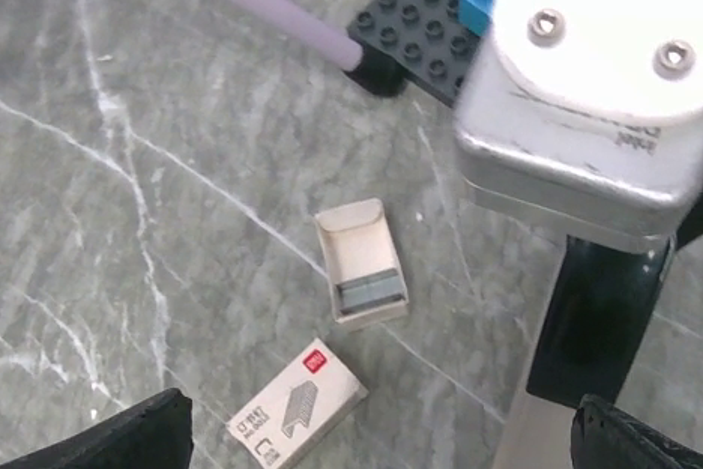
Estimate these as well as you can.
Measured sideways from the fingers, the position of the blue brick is 32 millimetres right.
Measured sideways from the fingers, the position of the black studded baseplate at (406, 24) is 3 millimetres right.
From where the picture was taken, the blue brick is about 300 millimetres away.
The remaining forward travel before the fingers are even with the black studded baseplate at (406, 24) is 239 millimetres.
